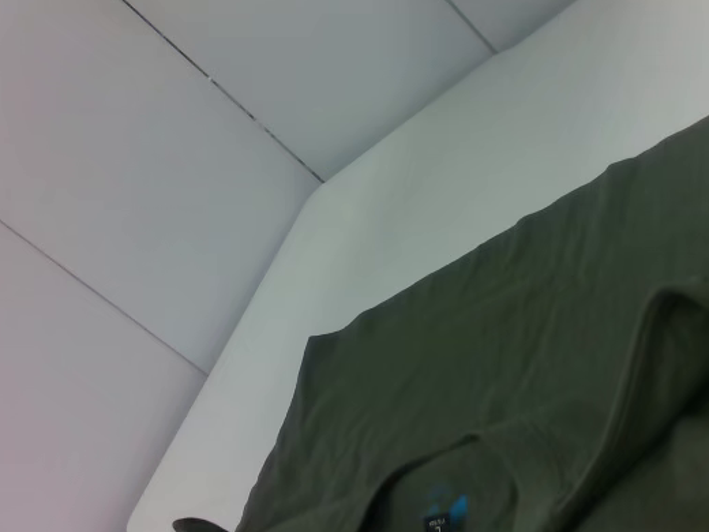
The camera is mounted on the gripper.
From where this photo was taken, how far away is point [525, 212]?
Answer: 25.8 inches.
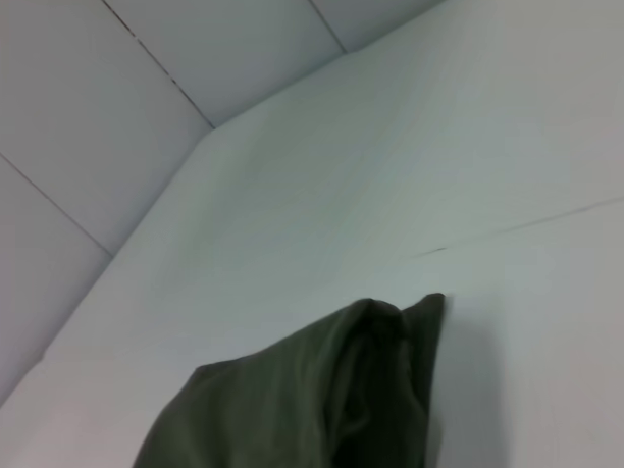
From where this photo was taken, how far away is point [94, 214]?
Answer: 42.9 inches.
